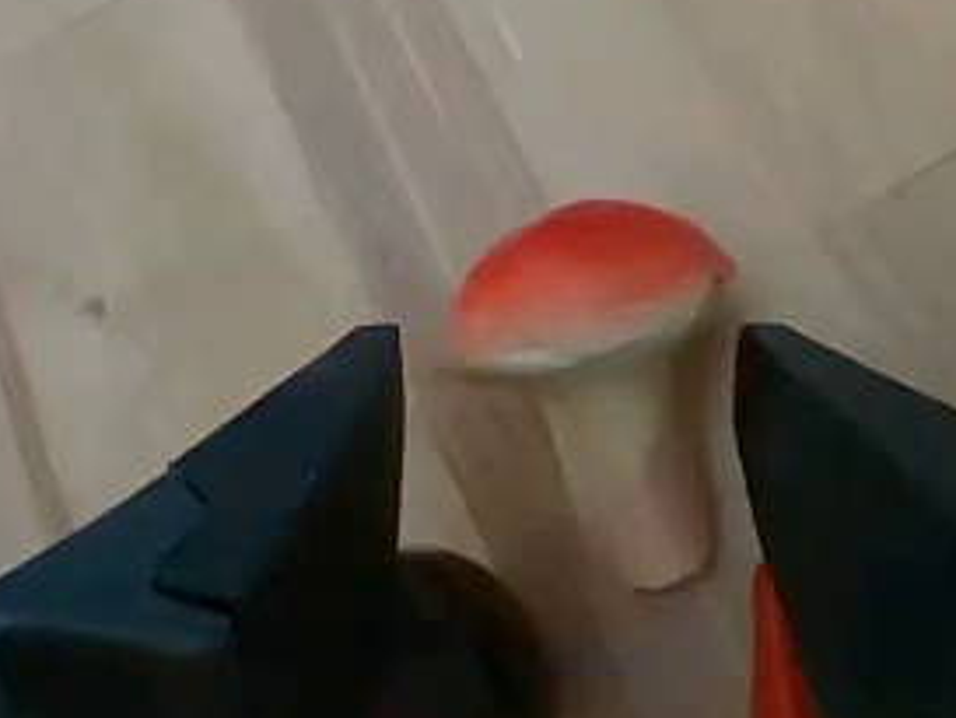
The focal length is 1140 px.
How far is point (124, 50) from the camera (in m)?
0.15
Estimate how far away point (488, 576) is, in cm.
11.5
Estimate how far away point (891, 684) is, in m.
0.08
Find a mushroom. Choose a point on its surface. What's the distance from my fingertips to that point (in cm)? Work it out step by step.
Where the fingertips would meet: at (580, 396), depth ≈ 11.0 cm
Mushroom: at (593, 285), depth ≈ 10.8 cm
Forward = object depth - fingertip depth = 10.8 - 11.0 = -0.2 cm
Right of the fingertips ≈ 0.1 cm
Down from the fingertips ≈ -1.1 cm
Straight-line distance = sqrt(forward^2 + right^2 + down^2) = sqrt((-0.2)^2 + 0.1^2 + (-1.1)^2) = 1.1 cm
